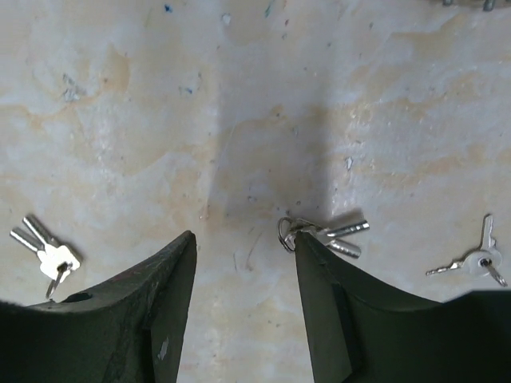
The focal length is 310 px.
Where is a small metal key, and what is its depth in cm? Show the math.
Location: (53, 254)
Edges: (14, 229), (64, 278)
Apparent size = sqrt((64 - 14)^2 + (278 - 229)^2) = 70 px
True size ≈ 4.1 cm
Distance = focal length * true size / apparent size = 310 * 4.1 / 70 = 18.2 cm
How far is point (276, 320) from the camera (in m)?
0.190
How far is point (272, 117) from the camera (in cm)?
14.7
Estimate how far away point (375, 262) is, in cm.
17.0
